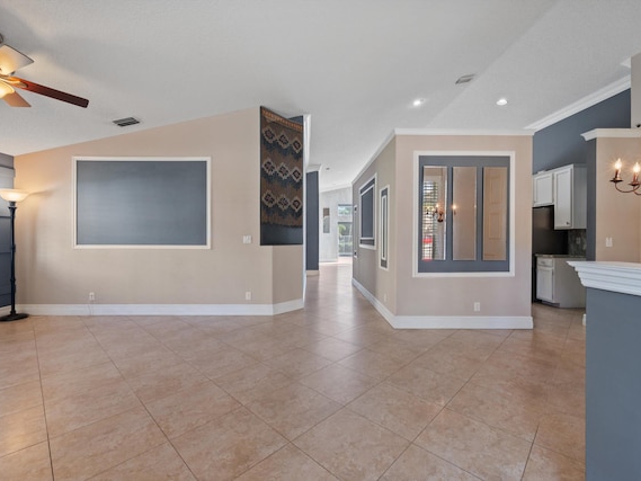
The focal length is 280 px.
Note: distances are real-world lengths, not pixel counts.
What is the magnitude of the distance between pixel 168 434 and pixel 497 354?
3167 mm

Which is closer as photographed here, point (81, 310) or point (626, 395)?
point (626, 395)

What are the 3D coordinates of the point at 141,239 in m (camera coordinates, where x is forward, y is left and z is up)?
(4.34, 2.87, 0.02)

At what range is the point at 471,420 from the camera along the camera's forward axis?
77.8 inches

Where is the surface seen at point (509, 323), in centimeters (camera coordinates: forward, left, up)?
(393, -256, -114)

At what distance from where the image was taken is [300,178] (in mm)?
4906

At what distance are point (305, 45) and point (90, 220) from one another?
13.6 ft

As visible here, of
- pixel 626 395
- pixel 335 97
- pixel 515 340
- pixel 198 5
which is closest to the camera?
pixel 626 395

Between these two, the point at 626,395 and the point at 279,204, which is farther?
the point at 279,204

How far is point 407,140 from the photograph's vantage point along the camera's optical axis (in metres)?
3.83

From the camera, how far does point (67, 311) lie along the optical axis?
428 cm

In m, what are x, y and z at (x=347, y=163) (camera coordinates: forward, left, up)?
(8.66, -0.80, 2.36)

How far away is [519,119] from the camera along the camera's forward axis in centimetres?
651

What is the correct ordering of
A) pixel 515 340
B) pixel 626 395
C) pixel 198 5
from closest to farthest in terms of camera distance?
pixel 626 395 → pixel 198 5 → pixel 515 340

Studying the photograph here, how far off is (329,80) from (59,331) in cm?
490

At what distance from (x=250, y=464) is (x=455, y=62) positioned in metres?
4.72

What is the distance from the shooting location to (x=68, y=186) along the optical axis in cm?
428

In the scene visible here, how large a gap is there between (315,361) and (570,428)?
193 centimetres

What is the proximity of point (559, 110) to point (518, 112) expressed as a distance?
72cm

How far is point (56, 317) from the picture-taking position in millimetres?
4187

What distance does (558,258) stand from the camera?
5.27 meters

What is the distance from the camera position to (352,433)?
1.80 metres

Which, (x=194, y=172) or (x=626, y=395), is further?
(x=194, y=172)
